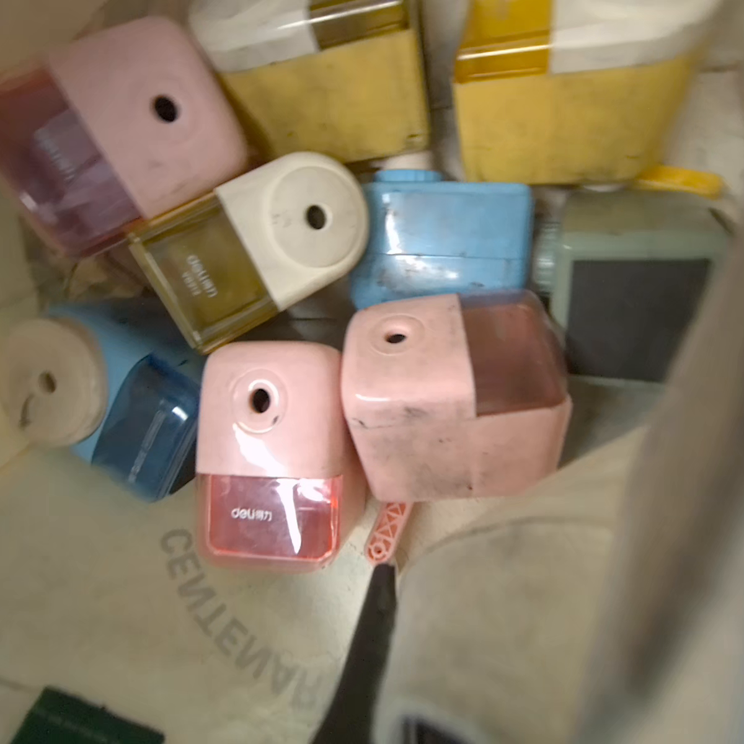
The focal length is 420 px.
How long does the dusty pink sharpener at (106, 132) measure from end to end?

about 2.7 in

